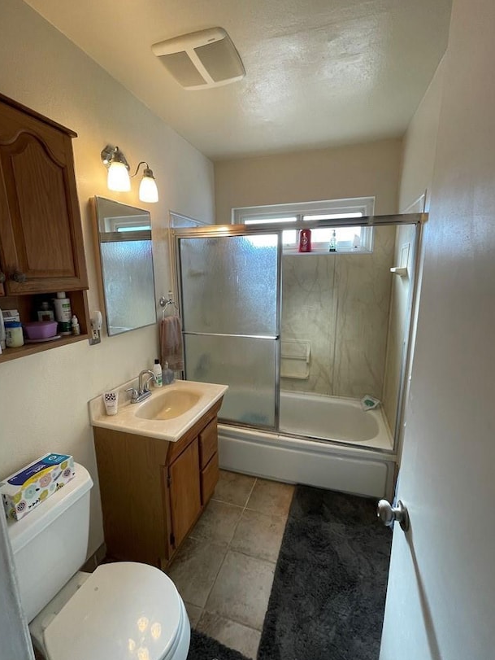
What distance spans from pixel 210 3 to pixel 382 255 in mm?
2062

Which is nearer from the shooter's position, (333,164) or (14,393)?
(14,393)

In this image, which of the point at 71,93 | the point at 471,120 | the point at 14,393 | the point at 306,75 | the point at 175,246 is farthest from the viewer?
the point at 175,246

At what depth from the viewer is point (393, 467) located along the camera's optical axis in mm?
1966

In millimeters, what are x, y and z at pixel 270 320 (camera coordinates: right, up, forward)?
(171, 73, 2229)

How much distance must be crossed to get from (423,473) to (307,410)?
2.29m

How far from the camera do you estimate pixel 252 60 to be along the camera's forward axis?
4.68 ft

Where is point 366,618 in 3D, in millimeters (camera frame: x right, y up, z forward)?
(547, -1322, 1330)

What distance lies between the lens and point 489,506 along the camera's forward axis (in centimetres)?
39

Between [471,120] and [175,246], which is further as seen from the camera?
[175,246]

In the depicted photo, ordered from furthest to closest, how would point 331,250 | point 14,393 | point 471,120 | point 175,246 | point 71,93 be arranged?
1. point 331,250
2. point 175,246
3. point 71,93
4. point 14,393
5. point 471,120

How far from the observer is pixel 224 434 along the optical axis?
7.55 ft

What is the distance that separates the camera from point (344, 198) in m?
2.52

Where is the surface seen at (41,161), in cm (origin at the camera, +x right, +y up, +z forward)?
(-72, 59, 101)

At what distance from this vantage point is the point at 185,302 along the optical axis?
2.36 meters

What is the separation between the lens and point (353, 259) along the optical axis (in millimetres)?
2663

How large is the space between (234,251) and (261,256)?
221 millimetres

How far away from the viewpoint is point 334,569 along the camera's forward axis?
155 cm

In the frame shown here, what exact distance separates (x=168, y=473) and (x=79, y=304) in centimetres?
90

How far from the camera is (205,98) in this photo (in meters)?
1.72

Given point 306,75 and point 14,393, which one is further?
point 306,75

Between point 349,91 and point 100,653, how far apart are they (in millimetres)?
2700

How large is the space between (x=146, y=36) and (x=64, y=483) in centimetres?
190
